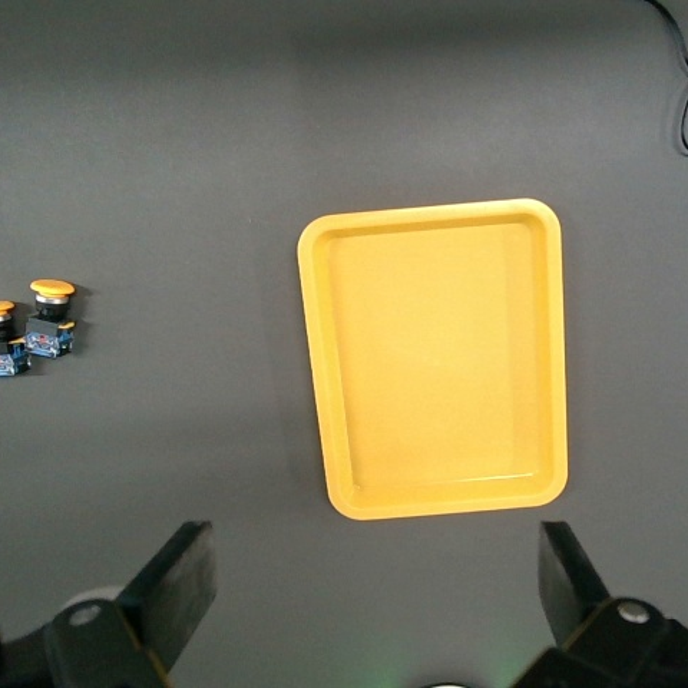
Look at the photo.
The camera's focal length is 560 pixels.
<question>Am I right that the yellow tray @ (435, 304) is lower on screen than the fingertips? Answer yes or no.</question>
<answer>No.</answer>
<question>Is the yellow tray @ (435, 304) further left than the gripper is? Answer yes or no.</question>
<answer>No.</answer>
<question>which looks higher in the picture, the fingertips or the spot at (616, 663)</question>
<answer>The fingertips.</answer>
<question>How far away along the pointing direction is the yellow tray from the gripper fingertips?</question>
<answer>Approximately 17.4 inches.</answer>
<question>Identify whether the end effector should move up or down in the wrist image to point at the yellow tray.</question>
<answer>Up.</answer>
